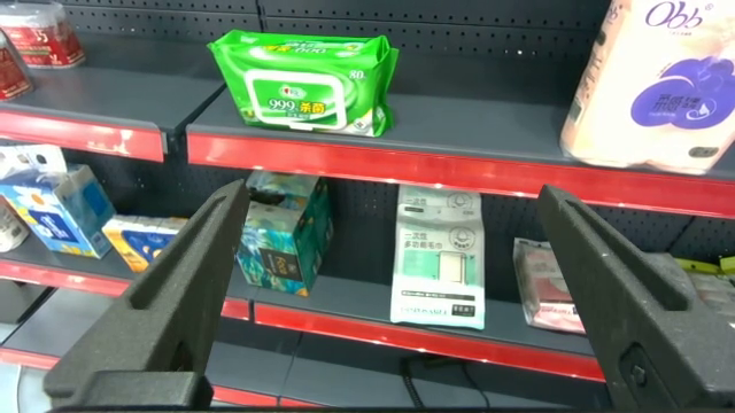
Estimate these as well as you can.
[INFO] camera-to-point <453, 279> distance: 27 inches
[INFO] camera-to-green wipes pack at <306, 84> distance: 16 inches
[INFO] camera-to-roll pack at <649, 85> distance: 14 inches
